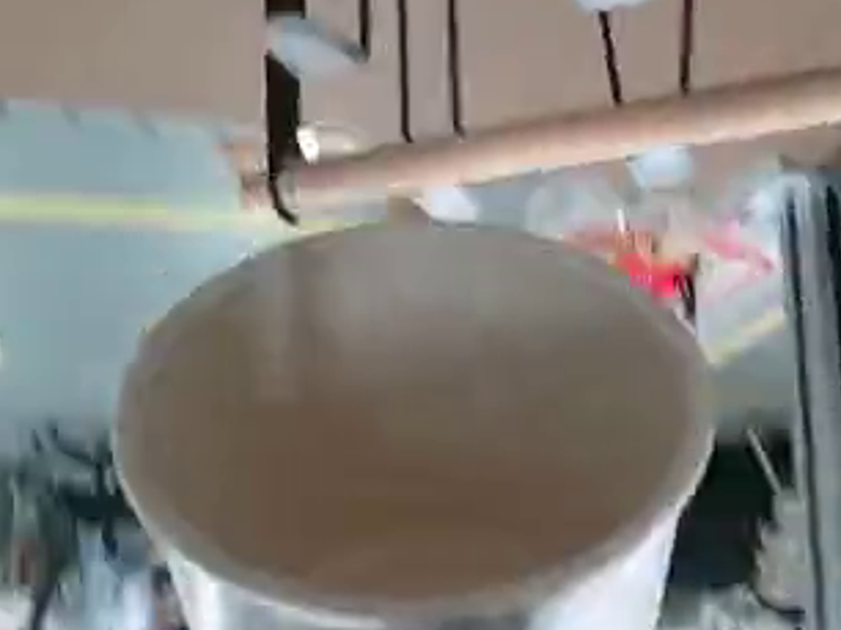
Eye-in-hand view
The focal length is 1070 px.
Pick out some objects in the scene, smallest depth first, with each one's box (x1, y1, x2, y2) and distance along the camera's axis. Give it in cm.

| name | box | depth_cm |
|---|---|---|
| white plastic block | [267, 14, 366, 80] | 25.9 |
| white plastic block | [627, 146, 695, 190] | 68.1 |

